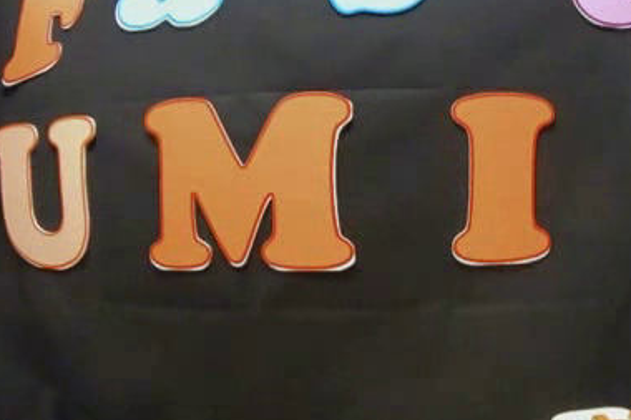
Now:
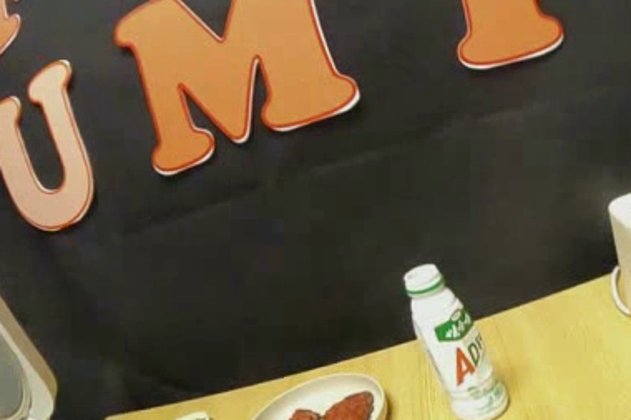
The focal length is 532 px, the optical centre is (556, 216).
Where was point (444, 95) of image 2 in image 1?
[429, 278]
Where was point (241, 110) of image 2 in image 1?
[244, 238]
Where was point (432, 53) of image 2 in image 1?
[429, 238]
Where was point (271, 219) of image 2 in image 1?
[247, 340]
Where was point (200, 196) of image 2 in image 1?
[185, 296]
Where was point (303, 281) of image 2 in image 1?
[262, 399]
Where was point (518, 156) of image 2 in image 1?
[483, 342]
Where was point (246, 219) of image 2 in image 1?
[224, 332]
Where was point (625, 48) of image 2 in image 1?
[602, 265]
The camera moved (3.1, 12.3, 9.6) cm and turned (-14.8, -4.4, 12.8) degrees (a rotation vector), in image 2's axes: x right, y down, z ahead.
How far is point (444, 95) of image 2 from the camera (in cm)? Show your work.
Same point in image 1: (429, 278)
Lens distortion: too large to triangulate
Estimated depth ~ 72.3 cm
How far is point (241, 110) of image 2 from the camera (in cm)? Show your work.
Same point in image 1: (244, 238)
Lens distortion: too large to triangulate
Estimated depth ~ 68.0 cm
